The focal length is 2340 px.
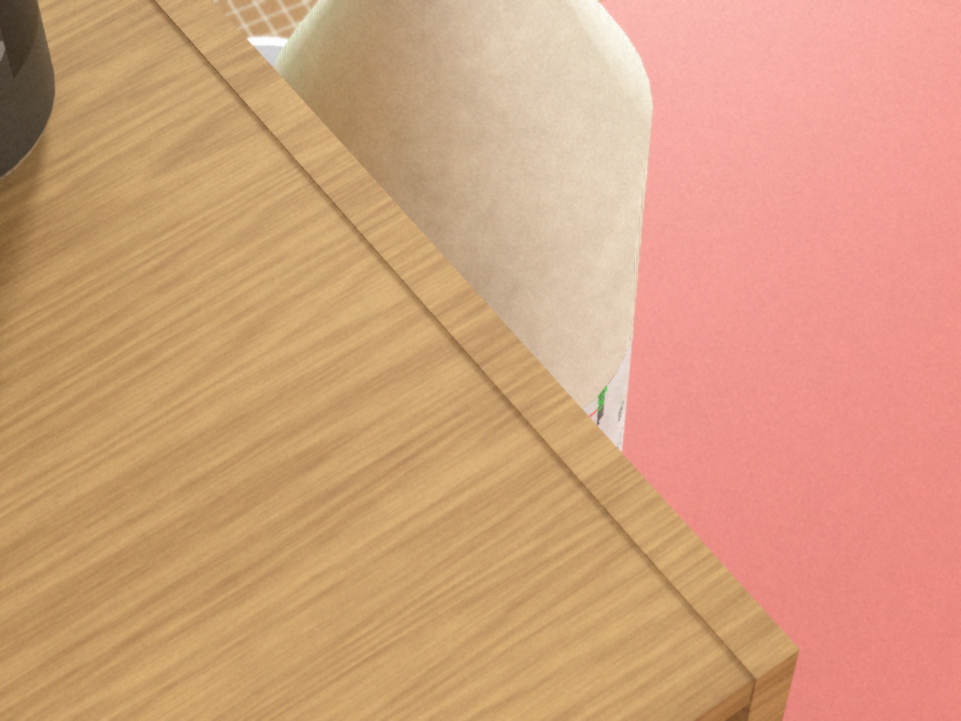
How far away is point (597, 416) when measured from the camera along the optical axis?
0.585 m

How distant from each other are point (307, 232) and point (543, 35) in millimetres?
97

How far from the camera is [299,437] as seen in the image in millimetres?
391

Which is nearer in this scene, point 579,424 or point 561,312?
point 579,424

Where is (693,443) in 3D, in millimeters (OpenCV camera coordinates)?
(69, 27, 752)

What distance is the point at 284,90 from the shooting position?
433mm

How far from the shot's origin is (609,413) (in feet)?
1.947

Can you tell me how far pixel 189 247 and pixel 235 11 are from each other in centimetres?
147.9

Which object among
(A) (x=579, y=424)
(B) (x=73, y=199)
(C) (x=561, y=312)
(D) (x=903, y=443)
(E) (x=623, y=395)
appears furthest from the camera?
(D) (x=903, y=443)

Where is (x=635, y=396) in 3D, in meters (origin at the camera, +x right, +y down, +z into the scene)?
(0.051, 0.012, 0.762)

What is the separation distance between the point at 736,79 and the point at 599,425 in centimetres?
28.1

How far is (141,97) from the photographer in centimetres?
43.3

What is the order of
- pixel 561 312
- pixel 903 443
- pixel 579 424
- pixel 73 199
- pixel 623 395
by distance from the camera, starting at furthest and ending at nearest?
1. pixel 903 443
2. pixel 623 395
3. pixel 561 312
4. pixel 73 199
5. pixel 579 424

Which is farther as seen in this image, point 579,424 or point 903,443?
point 903,443

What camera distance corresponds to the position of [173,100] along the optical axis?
43.2 centimetres

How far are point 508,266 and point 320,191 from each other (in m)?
0.096

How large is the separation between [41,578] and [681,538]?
10.3 centimetres

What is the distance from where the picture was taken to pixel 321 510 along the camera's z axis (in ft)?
1.256

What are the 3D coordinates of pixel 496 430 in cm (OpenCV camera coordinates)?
(0.3, 1.2, 39.1)

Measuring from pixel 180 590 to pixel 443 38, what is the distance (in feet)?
0.503

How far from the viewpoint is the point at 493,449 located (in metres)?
0.389

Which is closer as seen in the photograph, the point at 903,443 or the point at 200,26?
the point at 200,26

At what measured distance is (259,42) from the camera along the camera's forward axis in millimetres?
730
